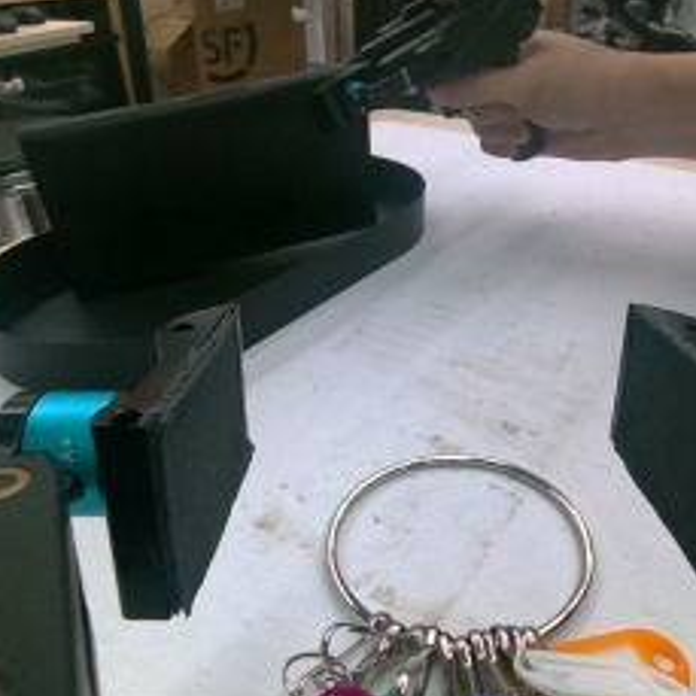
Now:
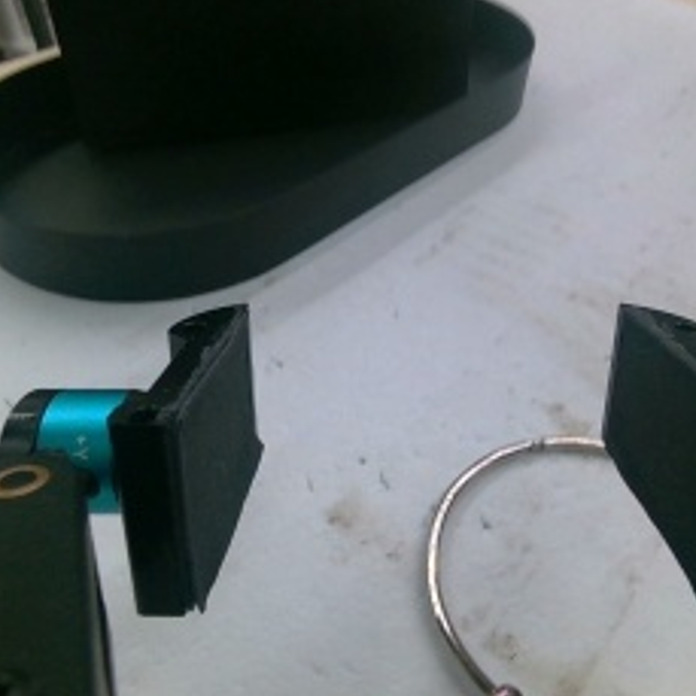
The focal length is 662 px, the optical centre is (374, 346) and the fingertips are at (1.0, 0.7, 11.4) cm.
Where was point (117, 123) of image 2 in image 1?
[100, 271]
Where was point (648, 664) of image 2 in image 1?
[495, 597]
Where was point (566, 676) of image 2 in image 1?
[431, 610]
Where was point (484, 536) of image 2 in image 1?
[375, 527]
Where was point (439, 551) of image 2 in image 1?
[337, 538]
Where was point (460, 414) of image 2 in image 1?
[360, 449]
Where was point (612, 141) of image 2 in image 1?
[493, 252]
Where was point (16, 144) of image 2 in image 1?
[24, 293]
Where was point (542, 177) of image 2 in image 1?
[434, 283]
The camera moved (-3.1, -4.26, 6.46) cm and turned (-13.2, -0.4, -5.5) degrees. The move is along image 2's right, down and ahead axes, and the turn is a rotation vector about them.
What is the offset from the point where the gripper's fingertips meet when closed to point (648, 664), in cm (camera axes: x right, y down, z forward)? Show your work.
Same point in image 1: (495, 597)
Lens distortion: small
Corrected for the turn = (495, 597) rotated by (13.2, 0.4, 5.5) degrees = (476, 444)
Disparity in y = 444 - 664 = -220 px
Pixels from centre = 444 - 346 = 98 px
Depth = (focal length * move down - pixels from centre * move ahead) / disparity = (662 * (-4.26) - 98 * 6.46) / (-220) = (-2820.12 - 633.08) / (-220) = -3453.2 / (-220) = 15.7 cm
Right of the camera = (x - centre x) * depth / focal length = (648 - 374) * 15.7 / 662 = 6.5 cm
Down from the camera = (y - centre y) * depth / focal length = (664 - 346) * 15.7 / 662 = 7.5 cm
From the fingertips = (right, down, depth) - fingertips = (6.5, 7.5, 15.7) - (1.0, 0.7, 11.4) = (5.5, 6.8, 4.3) cm
Between the fingers? no
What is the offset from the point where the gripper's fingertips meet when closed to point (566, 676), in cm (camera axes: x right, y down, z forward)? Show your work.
Same point in image 1: (431, 610)
Lens distortion: small
Corrected for the turn = (431, 610) rotated by (13.2, 0.4, 5.5) degrees = (415, 450)
Disparity in y = 450 - 676 = -226 px
Pixels from centre = 450 - 346 = 104 px
Depth = (focal length * move down - pixels from centre * move ahead) / disparity = (662 * (-4.26) - 104 * 6.46) / (-226) = (-2820.12 - 671.84) / (-226) = -3491.96 / (-226) = 15.5 cm
Right of the camera = (x - centre x) * depth / focal length = (566 - 374) * 15.5 / 662 = 4.5 cm
Down from the camera = (y - centre y) * depth / focal length = (676 - 346) * 15.5 / 662 = 7.7 cm
From the fingertips = (right, down, depth) - fingertips = (4.5, 7.7, 15.5) - (1.0, 0.7, 11.4) = (3.5, 7.0, 4.1) cm
Between the fingers? no
